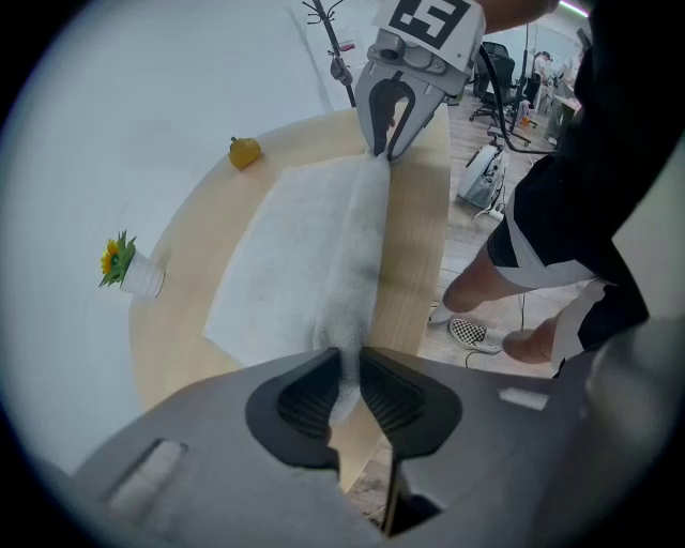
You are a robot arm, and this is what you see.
* **measured depth of the spot at pixel (289, 353):** 14 centimeters
* **the spot at pixel (352, 176) range from camera:** 20 centimeters
* **camera depth of the spot at pixel (406, 130):** 14 centimeters
